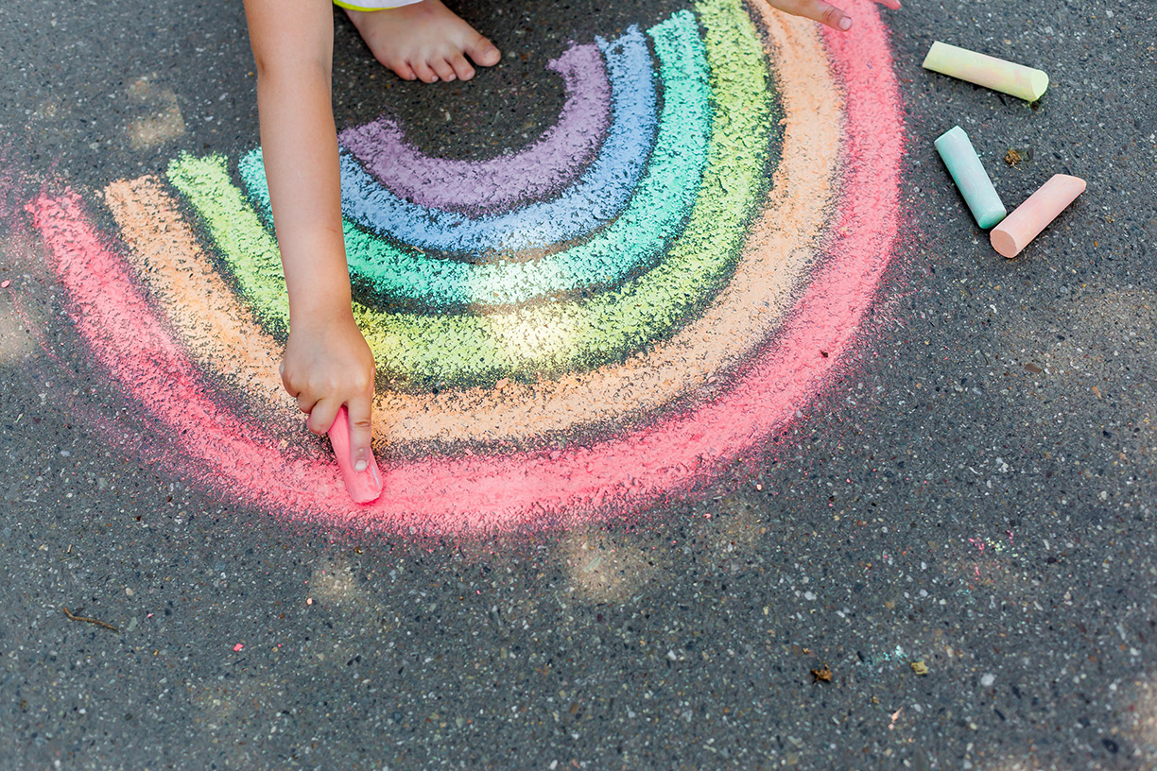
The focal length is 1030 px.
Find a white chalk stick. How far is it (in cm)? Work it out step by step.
Position in the image: (987, 71)
Edge pixels: (928, 53), (1047, 88)
Span in pixels = sqrt((1047 - 928)^2 + (88 - 53)^2) = 124 px
Physical span: about 10.0 cm
Depth = focal length * physical span / span in pixels = 1030 * 10.0 / 124 = 83.1 cm
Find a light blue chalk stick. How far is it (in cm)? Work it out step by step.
Position in the image: (971, 177)
Edge pixels: (946, 130), (995, 223)
Span in pixels = sqrt((995 - 946)^2 + (223 - 130)^2) = 105 px
Physical span: about 8.0 cm
Depth = focal length * physical span / span in pixels = 1030 * 8.0 / 105 = 78.5 cm
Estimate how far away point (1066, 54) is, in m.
0.861
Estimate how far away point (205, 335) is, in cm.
77.9
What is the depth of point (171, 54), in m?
0.887
